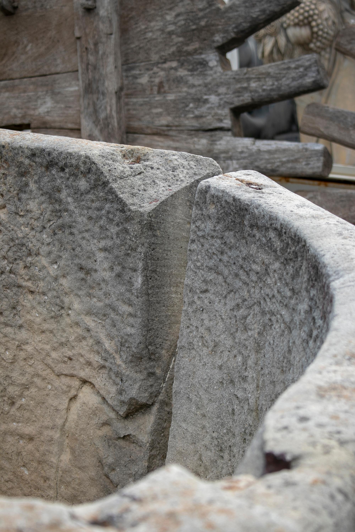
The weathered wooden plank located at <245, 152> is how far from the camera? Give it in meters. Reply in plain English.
It's roughly 2.27 m from the lens.
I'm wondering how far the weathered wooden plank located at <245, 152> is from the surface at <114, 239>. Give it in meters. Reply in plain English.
That's roughly 0.94 m.
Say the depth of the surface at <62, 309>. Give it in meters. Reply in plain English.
Approximately 1.51 m.
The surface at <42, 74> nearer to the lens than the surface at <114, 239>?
no
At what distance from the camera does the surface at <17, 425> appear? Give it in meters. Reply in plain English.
Depth: 1.60 m.
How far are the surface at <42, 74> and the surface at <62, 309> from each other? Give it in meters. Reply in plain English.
It's about 1.27 m.
